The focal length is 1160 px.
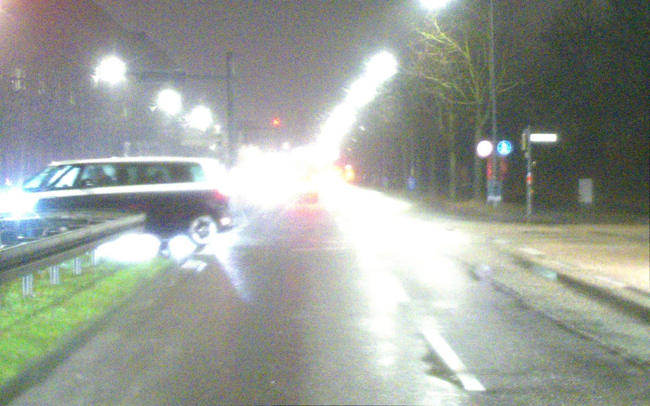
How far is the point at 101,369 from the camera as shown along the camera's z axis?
30.9 feet

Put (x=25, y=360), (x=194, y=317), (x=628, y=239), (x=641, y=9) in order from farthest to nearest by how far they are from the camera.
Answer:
(x=641, y=9), (x=628, y=239), (x=194, y=317), (x=25, y=360)

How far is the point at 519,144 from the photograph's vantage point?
172ft

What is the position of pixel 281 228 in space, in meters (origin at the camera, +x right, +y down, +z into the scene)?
(-1.50, 1.08, 42.35)

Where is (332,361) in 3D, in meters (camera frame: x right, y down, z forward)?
(0.08, 1.39, 9.93)

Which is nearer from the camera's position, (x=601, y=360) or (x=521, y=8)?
(x=601, y=360)

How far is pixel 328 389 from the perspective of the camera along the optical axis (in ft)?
28.2

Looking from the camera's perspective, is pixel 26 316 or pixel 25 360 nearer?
pixel 25 360

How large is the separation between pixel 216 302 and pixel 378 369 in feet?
17.0

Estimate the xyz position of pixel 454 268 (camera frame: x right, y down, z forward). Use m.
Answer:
(2.13, 1.12, 18.77)

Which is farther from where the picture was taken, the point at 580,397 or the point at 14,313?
the point at 14,313

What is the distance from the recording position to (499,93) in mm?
52660

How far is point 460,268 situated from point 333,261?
8.11ft

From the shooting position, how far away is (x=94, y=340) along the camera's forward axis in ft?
35.1

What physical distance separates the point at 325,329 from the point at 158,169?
12397mm

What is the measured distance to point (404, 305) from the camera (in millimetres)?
14220

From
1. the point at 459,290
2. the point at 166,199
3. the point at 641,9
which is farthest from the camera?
the point at 641,9

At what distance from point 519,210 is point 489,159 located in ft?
16.2

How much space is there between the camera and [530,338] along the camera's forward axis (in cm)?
1123

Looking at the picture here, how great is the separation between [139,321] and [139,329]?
0.50 meters

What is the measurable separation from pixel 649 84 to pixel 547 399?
6060 cm

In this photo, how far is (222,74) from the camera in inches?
1781

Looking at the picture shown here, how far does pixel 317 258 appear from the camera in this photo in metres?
21.1
